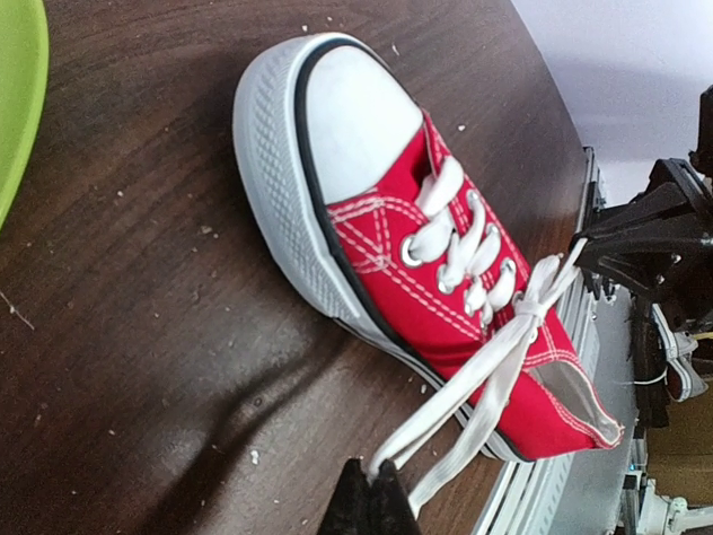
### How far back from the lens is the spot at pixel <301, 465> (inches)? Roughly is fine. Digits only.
5

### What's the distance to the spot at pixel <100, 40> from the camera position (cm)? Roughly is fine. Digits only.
9

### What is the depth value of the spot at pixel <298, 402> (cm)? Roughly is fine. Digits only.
13

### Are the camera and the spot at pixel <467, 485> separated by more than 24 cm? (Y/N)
N.

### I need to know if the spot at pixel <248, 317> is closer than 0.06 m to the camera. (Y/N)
N.

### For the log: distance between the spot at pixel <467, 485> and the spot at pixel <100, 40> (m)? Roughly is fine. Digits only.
0.27

